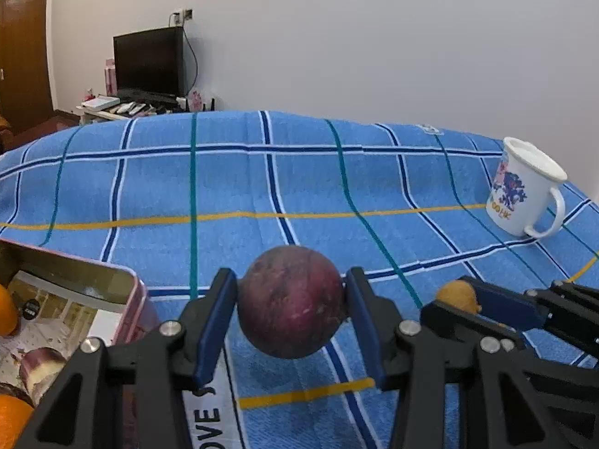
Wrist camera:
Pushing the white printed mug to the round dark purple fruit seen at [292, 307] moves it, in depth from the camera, closer
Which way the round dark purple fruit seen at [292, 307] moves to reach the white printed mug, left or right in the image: right.
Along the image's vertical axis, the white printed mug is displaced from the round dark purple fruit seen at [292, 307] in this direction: up.
